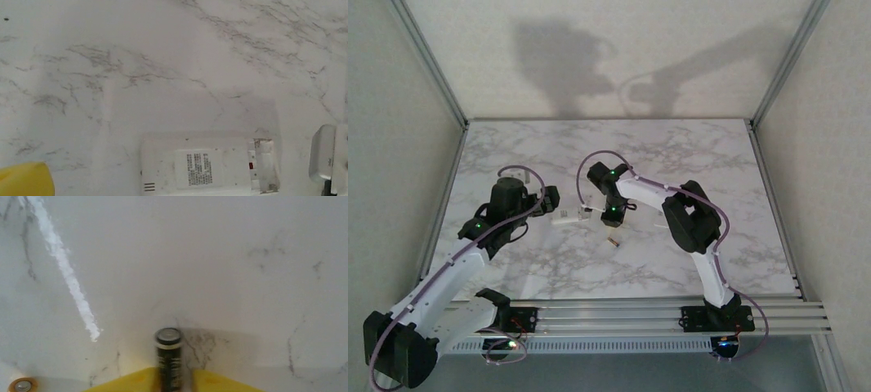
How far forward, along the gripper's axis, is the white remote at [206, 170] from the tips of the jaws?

Around 12.3 centimetres forward.

